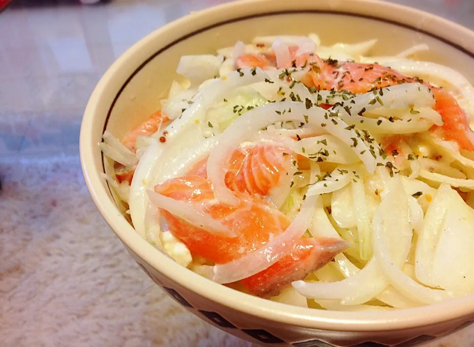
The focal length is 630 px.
what is distance between the thin onion slice at pixel (190, 214) and the salmon slice at pixel (248, 233)
No need to be exact.
Answer: 2 cm.
What distance separates the sliced onion at pixel (266, 119) from the camera?
A: 20 cm
B: 39 cm
C: 11 cm
Answer: A: 20 cm
